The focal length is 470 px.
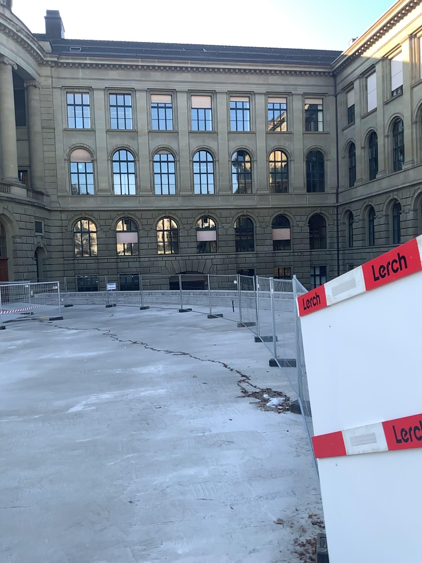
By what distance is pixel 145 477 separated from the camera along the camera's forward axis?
195 inches

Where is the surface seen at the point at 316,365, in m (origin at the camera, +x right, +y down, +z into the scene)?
(0.75, 0.63, 3.31)

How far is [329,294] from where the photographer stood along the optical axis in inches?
117

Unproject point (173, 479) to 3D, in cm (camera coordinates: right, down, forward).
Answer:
(-38, 213, 487)

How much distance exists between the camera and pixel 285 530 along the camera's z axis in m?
3.98

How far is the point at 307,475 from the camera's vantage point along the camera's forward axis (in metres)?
4.90

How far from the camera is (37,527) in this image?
412cm

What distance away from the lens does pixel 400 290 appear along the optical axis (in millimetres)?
2305

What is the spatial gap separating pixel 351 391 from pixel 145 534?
2.38 metres

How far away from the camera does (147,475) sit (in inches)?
196

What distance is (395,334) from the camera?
236cm

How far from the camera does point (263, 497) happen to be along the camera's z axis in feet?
14.7

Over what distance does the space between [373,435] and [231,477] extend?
2.68 metres

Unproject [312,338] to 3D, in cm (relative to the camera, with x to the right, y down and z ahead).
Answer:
(73, 45, 333)
